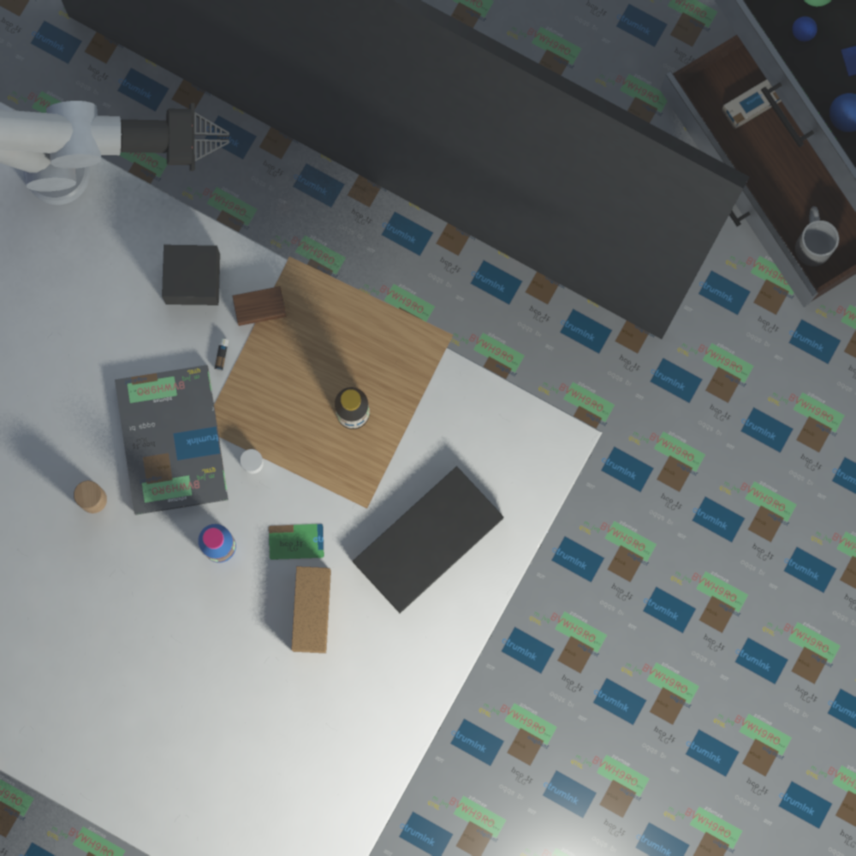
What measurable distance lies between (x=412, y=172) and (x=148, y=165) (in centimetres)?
57.0

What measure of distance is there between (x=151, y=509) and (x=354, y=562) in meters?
0.330

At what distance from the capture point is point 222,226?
3791 mm

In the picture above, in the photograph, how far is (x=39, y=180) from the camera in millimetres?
3669

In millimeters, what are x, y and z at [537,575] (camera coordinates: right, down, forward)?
(207, 280, 4499)

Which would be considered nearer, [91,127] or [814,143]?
[91,127]

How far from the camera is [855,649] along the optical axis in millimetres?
4481

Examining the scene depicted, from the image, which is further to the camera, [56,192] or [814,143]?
[814,143]

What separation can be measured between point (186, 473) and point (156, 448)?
0.063m

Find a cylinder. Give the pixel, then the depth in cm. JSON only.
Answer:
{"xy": [90, 496], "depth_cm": 365.8}

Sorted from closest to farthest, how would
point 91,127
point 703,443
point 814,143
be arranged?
point 91,127 → point 814,143 → point 703,443

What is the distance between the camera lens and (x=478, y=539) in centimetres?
368.5

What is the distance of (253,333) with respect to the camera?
3.763 meters

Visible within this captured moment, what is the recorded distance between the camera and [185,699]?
3675mm

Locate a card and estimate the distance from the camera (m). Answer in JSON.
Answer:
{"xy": [296, 541], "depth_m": 3.713}

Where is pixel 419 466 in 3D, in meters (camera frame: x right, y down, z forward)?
(-0.014, 0.061, 3.732)

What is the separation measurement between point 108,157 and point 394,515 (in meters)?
1.256

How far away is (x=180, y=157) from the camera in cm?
366.4

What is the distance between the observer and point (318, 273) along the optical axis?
12.397 ft
